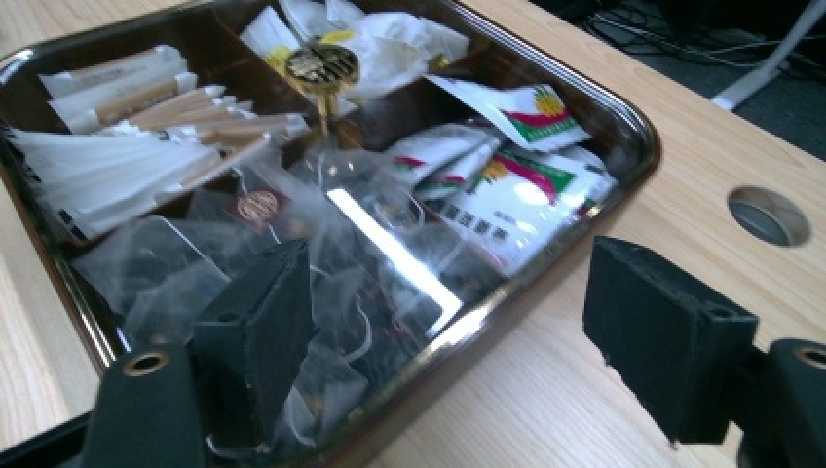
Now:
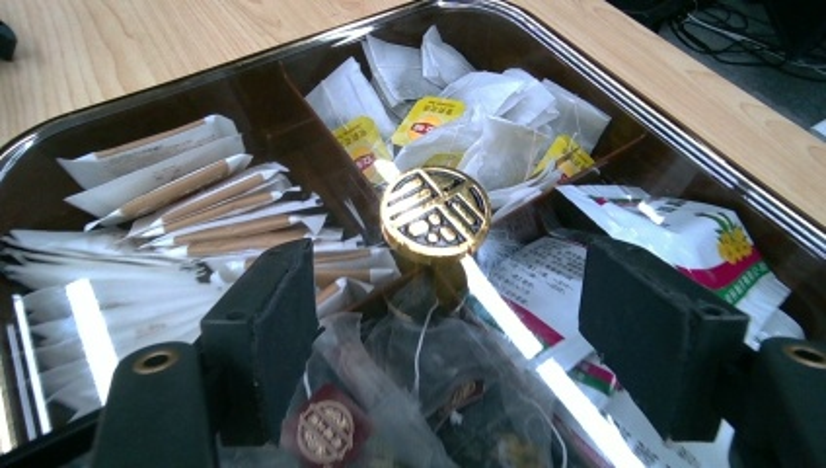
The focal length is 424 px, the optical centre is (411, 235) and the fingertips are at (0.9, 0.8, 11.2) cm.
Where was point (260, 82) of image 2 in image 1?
[198, 25]
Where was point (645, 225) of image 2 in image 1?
[483, 90]
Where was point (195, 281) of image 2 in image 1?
[159, 140]
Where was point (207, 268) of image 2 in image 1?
[166, 133]
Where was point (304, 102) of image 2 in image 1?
[237, 38]
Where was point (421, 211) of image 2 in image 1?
[313, 67]
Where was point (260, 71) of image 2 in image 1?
[197, 14]
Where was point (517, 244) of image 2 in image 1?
[402, 123]
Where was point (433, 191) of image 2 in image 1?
[321, 56]
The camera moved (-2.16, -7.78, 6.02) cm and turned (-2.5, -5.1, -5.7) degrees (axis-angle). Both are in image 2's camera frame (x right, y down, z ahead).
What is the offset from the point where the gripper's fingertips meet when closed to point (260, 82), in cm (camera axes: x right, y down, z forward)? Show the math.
Same point in image 1: (198, 25)
Lens distortion: small
Corrected for the turn = (198, 25) rotated by (2.5, 5.1, 5.7) degrees = (261, -8)
Disparity in y = -8 - 82 = -90 px
Pixels from centre = -8 - 235 = -243 px
Depth = (focal length * move down - pixels from centre * move ahead) / disparity = (424 * (-7.78) - (-243) * 6.02) / (-90) = (-3298.72 - (-1462.86)) / (-90) = -1835.86 / (-90) = 20.4 cm
Right of the camera = (x - centre x) * depth / focal length = (260 - 411) * 20.4 / 424 = -7.3 cm
Down from the camera = (y - centre y) * depth / focal length = (82 - 235) * 20.4 / 424 = -7.4 cm
From the fingertips = (right, down, depth) - fingertips = (-7.3, -7.4, 20.4) - (0.9, 0.8, 11.2) = (-8.2, -8.2, 9.2) cm
Between the fingers? no
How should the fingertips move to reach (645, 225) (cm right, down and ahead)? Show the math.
Same point in image 1: (483, 90)
Lens distortion: small
Corrected for the turn = (483, 90) rotated by (2.5, 5.1, 5.7) degrees = (540, 76)
Disparity in y = 76 - 225 = -149 px
Pixels from centre = 76 - 235 = -159 px
Depth = (focal length * move down - pixels from centre * move ahead) / disparity = (424 * (-7.78) - (-159) * 6.02) / (-149) = (-3298.72 - (-957.18)) / (-149) = -2341.54 / (-149) = 15.7 cm
Right of the camera = (x - centre x) * depth / focal length = (645 - 411) * 15.7 / 424 = 8.7 cm
Down from the camera = (y - centre y) * depth / focal length = (225 - 235) * 15.7 / 424 = -0.4 cm
From the fingertips = (right, down, depth) - fingertips = (8.7, -0.4, 15.7) - (0.9, 0.8, 11.2) = (7.8, -1.2, 4.5) cm
Between the fingers? no
